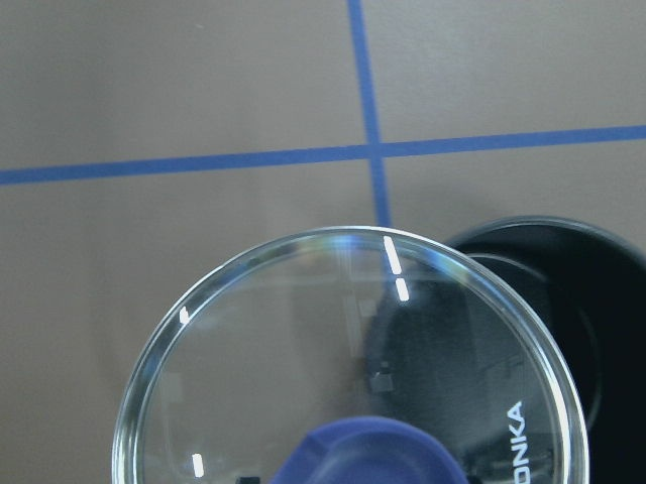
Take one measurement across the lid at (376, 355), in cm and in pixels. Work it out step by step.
True size ≈ 17.9 cm
Edges: (141, 355), (560, 355)
Size in pixels = 560 - 141 = 419 px
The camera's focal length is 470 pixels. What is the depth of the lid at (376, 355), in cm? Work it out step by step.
Depth = focal length * true size / size in pixels = 470 * 17.9 / 419 = 20.1 cm
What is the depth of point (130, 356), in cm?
32.7
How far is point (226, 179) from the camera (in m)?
0.337
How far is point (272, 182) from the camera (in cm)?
33.7
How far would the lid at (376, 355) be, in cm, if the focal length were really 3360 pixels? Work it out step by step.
Depth = focal length * true size / size in pixels = 3360 * 17.9 / 419 = 143.5 cm
